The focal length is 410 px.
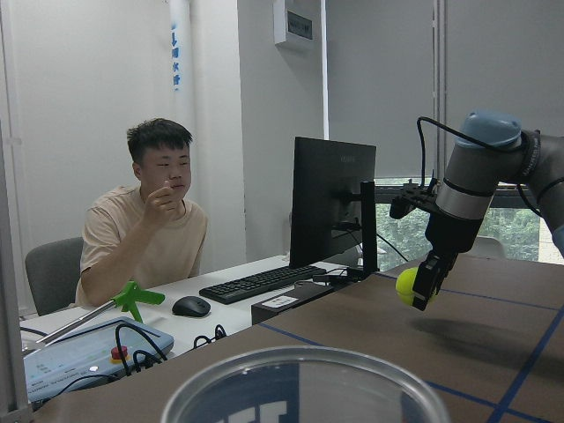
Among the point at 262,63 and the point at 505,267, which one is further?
the point at 262,63

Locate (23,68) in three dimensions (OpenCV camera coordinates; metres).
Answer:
(-1.323, -0.742, 2.082)

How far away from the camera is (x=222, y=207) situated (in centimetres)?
245.1

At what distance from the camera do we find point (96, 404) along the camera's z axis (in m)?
0.486

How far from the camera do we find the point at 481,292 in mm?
869

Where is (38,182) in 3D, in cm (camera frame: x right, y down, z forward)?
(-129.0, -16.1, 216.2)

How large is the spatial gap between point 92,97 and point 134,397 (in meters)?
2.222

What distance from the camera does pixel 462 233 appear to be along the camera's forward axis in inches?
23.26

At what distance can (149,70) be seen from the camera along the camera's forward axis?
2.555 m

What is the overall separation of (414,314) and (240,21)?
202.7 cm

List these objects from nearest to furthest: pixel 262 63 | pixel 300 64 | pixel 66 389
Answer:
pixel 66 389 → pixel 262 63 → pixel 300 64

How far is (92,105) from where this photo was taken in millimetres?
2335

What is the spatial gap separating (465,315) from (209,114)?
6.639ft

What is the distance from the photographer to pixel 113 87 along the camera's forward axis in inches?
94.80

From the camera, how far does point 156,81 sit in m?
2.593

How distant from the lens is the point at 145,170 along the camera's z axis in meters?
1.230

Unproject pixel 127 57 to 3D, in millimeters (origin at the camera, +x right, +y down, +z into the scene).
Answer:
(-929, -934, 2454)

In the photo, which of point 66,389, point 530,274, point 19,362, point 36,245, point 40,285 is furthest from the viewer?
point 36,245

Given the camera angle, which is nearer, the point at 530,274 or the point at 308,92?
the point at 530,274

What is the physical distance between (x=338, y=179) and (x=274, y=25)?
1725 millimetres

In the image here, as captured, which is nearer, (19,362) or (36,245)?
(19,362)

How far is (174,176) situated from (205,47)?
57.84 inches

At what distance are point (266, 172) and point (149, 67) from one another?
994 millimetres
